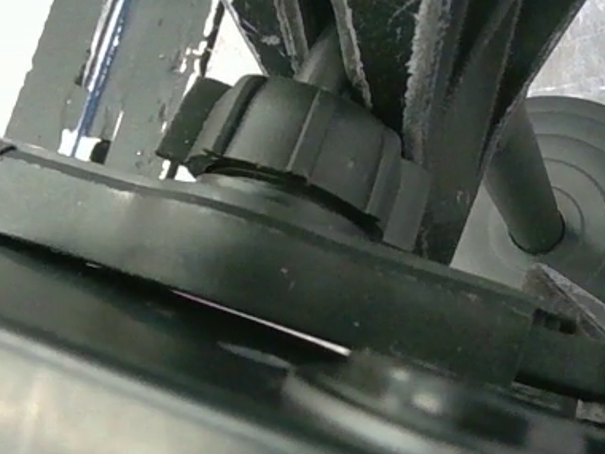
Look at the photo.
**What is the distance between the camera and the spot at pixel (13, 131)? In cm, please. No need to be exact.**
39 cm

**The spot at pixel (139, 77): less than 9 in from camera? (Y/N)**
N

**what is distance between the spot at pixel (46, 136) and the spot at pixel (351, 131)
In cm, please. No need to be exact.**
33 cm

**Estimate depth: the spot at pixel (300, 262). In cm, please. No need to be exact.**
7 cm

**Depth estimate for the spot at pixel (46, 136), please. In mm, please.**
379 mm

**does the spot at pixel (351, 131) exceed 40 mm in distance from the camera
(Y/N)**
Y

